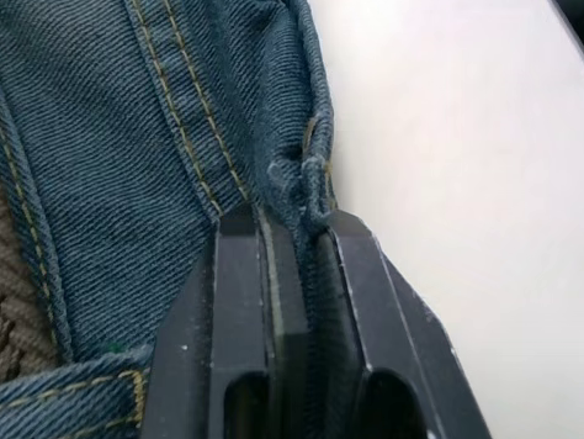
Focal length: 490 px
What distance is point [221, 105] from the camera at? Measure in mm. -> 109 millimetres
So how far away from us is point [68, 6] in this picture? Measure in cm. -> 11.3 centimetres
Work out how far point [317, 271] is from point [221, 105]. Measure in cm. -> 5.2 centimetres
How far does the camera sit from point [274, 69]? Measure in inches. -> 4.1 inches
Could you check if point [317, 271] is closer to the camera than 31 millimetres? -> no
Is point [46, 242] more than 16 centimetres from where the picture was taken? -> no
